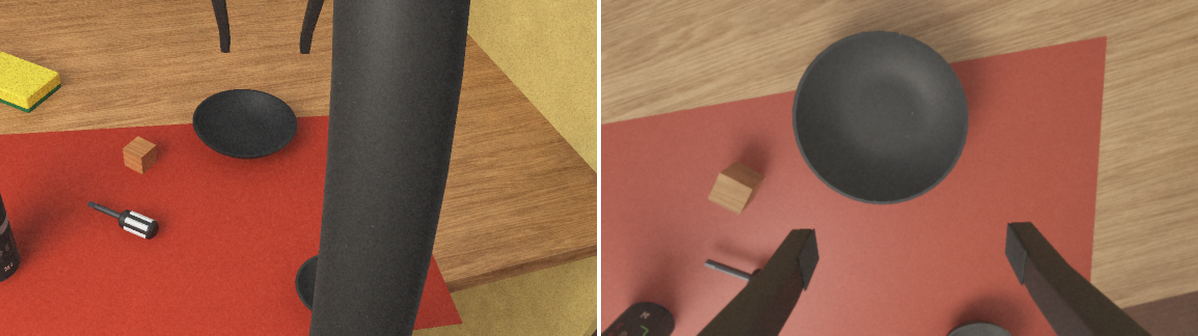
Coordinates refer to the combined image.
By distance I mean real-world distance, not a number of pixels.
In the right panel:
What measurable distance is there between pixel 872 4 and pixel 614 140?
25.3 cm

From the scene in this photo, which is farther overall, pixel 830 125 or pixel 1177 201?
pixel 1177 201

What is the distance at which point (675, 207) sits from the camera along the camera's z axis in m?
0.300

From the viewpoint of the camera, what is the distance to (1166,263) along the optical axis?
1.082 ft

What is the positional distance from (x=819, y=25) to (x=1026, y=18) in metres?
0.161

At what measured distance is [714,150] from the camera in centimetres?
28.0

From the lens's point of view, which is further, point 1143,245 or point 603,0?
point 1143,245

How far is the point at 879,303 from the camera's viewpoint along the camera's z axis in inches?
13.58

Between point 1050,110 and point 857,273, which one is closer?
point 1050,110

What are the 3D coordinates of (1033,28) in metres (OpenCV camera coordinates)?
(0.106, -0.109, 0.247)

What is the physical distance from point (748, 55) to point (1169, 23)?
33.2cm

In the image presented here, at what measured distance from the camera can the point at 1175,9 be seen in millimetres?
243

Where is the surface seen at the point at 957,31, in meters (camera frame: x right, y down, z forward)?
(0.046, -0.106, 0.247)

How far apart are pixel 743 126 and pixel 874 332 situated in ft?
0.861

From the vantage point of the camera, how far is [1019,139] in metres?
0.279

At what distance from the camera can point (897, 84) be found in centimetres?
25.7

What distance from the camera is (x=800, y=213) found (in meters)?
0.304
